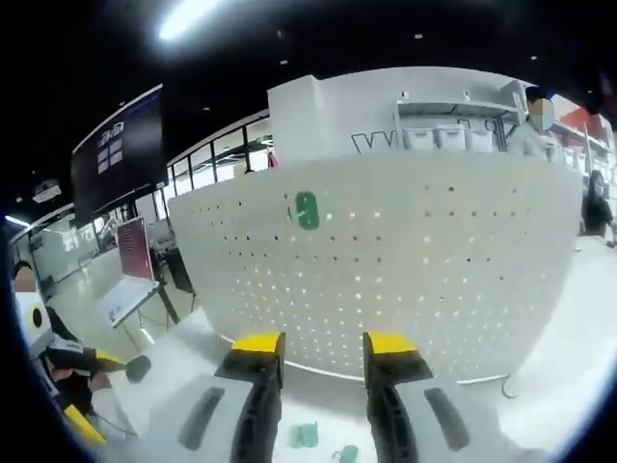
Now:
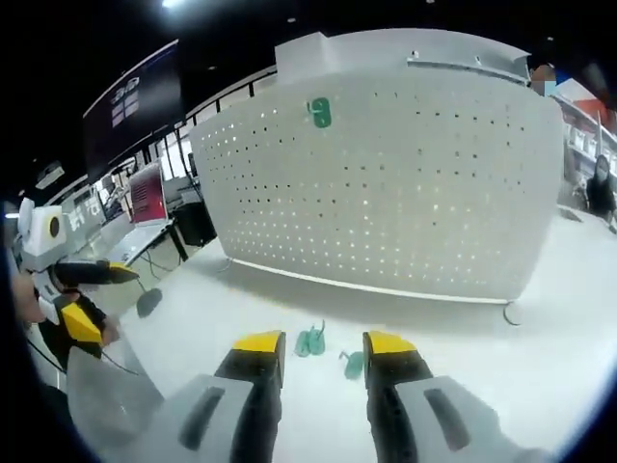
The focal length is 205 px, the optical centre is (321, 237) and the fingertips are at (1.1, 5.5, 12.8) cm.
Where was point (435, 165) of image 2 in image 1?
[437, 260]
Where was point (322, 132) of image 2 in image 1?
[309, 235]
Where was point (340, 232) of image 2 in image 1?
[332, 327]
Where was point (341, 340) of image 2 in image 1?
[335, 435]
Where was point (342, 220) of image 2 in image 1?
[335, 313]
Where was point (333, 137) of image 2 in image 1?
[322, 237]
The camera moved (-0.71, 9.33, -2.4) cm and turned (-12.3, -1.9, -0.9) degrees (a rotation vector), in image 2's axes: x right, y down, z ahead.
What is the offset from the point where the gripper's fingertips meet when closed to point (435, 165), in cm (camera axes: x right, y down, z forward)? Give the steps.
In image 1: (437, 260)
Lens distortion: too large to triangulate
Depth by eye ≈ 22.4 cm
Right of the camera ≈ 14.8 cm
Down from the camera ≈ -9.3 cm
From the fingertips = (right, down, depth) - fingertips = (14.8, -9.3, 22.4) - (1.1, 5.5, 12.8) = (13.7, -14.8, 9.6) cm
Is that point where the fingertips would close? no
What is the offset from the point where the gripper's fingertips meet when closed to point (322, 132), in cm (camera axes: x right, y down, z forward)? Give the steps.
In image 1: (309, 235)
Lens distortion: too large to triangulate
Depth by eye ≈ 26.3 cm
Right of the camera ≈ 0.2 cm
Down from the camera ≈ -14.8 cm
From the fingertips = (right, down, depth) - fingertips = (0.2, -14.8, 26.3) - (1.1, 5.5, 12.8) = (-0.9, -20.3, 13.5) cm
Is that point where the fingertips would close? no
